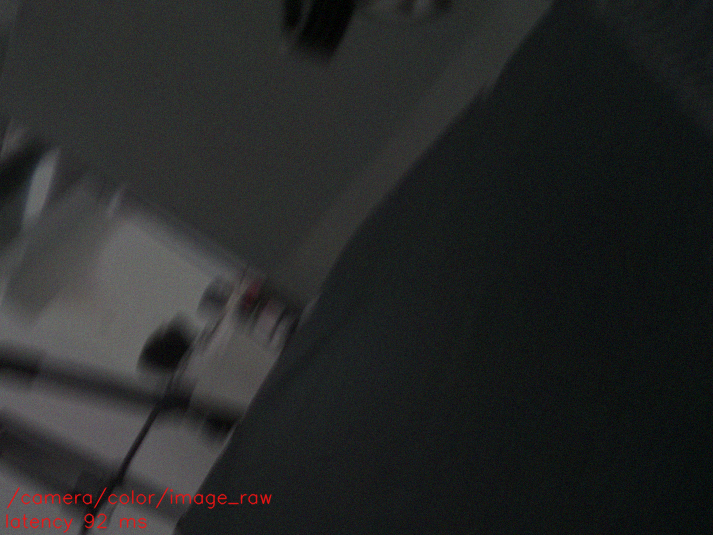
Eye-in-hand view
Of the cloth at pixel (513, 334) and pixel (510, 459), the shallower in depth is pixel (510, 459).
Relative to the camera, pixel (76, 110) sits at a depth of 2.10 m.
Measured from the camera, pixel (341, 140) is 1.94 m away.
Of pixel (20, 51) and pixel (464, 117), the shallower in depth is pixel (464, 117).
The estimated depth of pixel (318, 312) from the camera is 0.78 m.
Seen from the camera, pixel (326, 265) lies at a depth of 2.32 m.
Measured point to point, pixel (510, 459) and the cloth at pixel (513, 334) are 0.07 m apart.
